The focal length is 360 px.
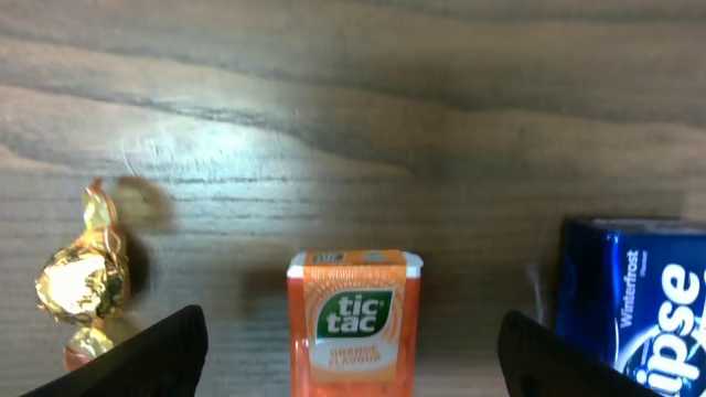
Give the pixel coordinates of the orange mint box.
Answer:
[355,320]

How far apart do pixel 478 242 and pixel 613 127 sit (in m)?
0.064

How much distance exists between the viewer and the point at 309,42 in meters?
0.113

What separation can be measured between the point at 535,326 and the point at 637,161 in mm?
89

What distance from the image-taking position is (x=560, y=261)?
0.129 m

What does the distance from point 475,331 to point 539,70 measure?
0.313 feet

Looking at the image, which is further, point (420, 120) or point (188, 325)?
point (420, 120)

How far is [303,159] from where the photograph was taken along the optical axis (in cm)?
11.8

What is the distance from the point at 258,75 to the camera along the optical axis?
113 millimetres

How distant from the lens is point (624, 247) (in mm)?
101

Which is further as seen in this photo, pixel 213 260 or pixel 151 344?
pixel 213 260

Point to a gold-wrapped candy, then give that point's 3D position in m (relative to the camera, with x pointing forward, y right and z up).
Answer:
[82,280], at (0.101, -0.075, -0.023)

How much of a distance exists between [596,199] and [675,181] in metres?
0.032

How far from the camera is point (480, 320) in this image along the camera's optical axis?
0.431ft

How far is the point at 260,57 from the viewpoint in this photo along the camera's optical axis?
4.41 inches

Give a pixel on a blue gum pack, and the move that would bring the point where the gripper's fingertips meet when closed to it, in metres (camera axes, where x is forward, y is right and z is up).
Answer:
[633, 303], offset (0.004, 0.082, 0.006)

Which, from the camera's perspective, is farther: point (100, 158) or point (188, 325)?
point (100, 158)

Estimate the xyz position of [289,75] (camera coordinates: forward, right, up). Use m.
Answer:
(0.114, -0.018, 0.040)

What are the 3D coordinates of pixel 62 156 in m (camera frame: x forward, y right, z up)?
(0.111, -0.089, 0.014)

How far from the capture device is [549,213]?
0.419ft
